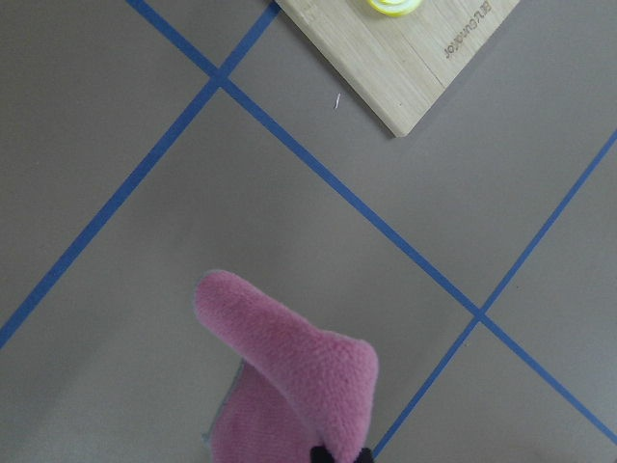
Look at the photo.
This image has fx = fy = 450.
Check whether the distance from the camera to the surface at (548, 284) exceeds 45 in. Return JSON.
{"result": false}
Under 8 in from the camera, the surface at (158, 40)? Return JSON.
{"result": false}
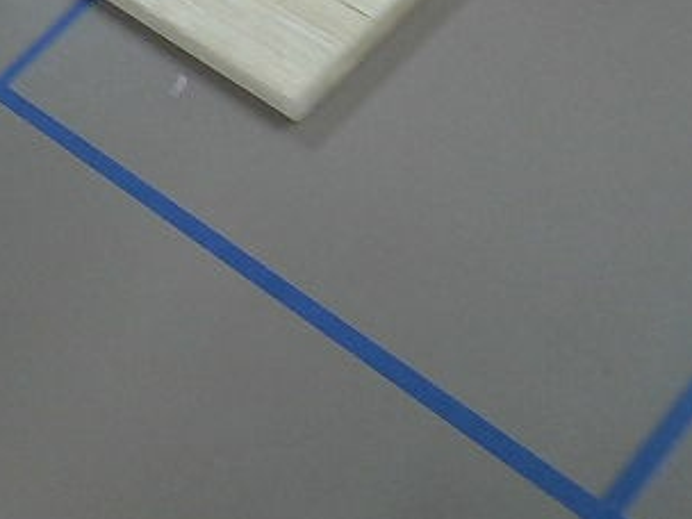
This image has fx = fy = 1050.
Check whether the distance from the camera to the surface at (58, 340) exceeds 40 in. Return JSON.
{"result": false}
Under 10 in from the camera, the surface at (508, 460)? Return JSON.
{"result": false}
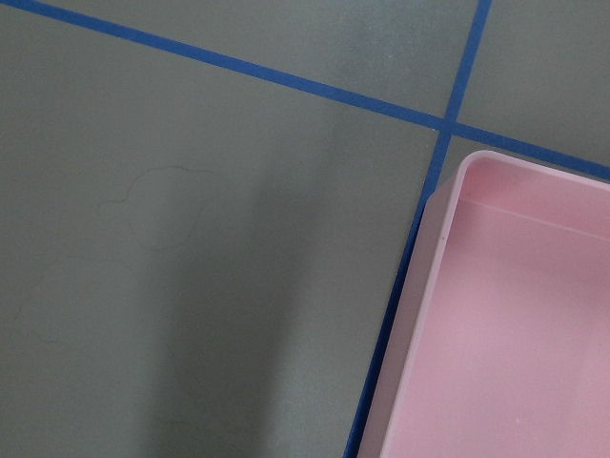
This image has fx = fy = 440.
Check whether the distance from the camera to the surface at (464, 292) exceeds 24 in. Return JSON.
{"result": false}
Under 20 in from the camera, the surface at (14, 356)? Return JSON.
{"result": true}
